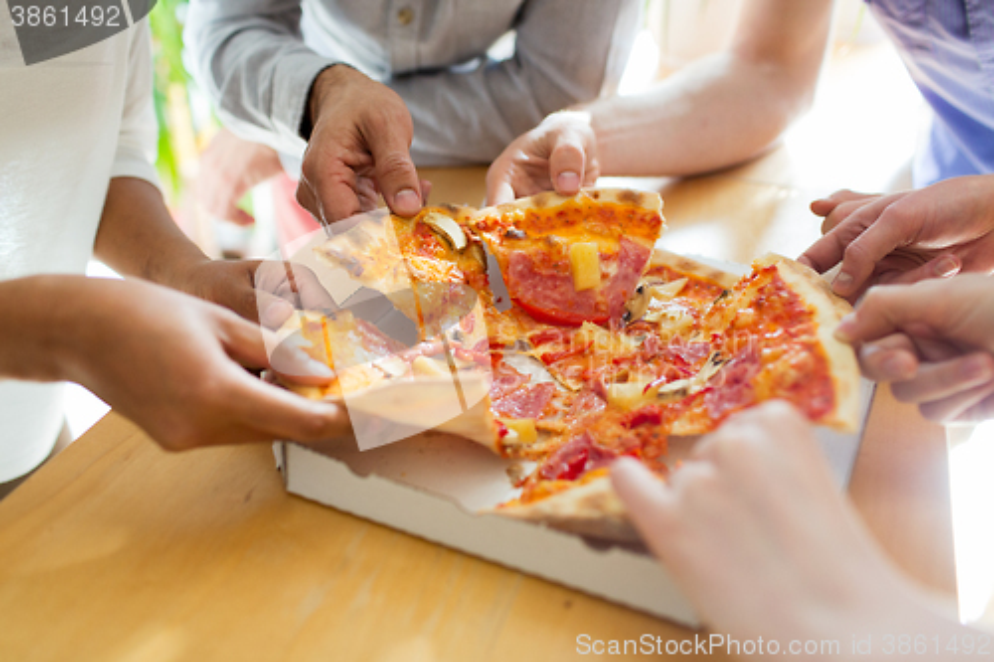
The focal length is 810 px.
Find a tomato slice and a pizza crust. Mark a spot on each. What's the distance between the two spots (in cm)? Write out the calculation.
Tomato slice: at (559, 315), depth ≈ 48.5 cm
Pizza crust: at (579, 197), depth ≈ 51.6 cm
Offset in the image plane ≈ 7.7 cm
Depth offset = 51.6 − 48.5 = 3.1 cm
Straight-line distance = √(offset in the image plane² + depth offset²) = √(7.7² + 3.1²) = 8.3 cm
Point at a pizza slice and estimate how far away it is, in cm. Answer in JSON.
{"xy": [641, 329], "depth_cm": 47.0}
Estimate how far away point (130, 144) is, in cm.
55.6
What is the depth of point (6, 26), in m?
0.439
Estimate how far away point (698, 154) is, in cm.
67.6
